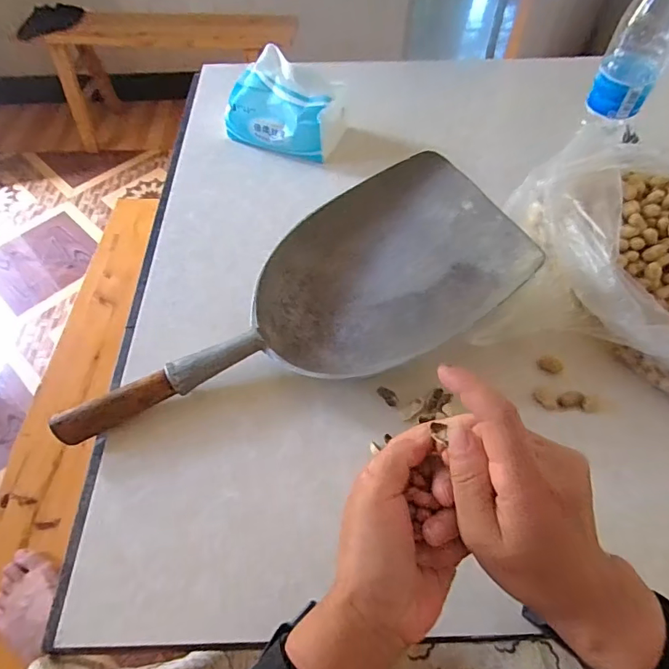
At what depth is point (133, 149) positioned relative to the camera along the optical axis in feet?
5.559

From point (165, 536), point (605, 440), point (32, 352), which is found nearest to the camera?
point (165, 536)

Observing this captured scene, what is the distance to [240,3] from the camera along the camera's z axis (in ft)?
5.166

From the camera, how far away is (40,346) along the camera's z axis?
1.253m

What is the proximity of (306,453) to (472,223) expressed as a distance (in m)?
0.261

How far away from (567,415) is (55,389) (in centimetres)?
74.2

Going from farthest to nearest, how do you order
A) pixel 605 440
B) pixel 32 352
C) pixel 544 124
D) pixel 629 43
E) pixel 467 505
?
pixel 32 352
pixel 544 124
pixel 629 43
pixel 605 440
pixel 467 505

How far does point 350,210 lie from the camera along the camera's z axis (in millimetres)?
477

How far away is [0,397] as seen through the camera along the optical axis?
3.900 feet

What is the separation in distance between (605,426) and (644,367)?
6.7 cm

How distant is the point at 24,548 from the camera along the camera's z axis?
636 mm

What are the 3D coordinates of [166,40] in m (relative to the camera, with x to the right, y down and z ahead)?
(-0.518, -0.907, 1.427)

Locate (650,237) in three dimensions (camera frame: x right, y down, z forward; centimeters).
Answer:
(29.0, -8.9, 43.3)

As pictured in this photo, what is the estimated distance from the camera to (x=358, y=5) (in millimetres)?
1542

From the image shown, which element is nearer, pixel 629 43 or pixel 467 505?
pixel 467 505

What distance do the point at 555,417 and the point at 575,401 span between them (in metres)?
0.022

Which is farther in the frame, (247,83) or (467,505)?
(247,83)

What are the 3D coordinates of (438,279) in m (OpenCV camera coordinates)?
(0.098, -0.052, 0.444)

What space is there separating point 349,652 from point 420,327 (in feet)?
0.866

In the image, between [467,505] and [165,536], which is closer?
[467,505]

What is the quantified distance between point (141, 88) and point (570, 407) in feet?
5.443

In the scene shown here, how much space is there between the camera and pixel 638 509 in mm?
381

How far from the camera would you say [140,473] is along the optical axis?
38.6 centimetres
